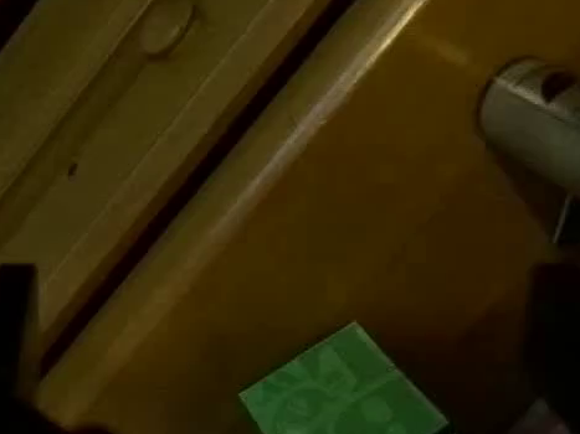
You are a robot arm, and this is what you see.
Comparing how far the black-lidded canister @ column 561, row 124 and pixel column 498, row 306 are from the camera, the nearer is the black-lidded canister @ column 561, row 124.
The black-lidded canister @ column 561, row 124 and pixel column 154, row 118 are 181 mm apart.
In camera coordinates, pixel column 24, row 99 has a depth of 564 mm.
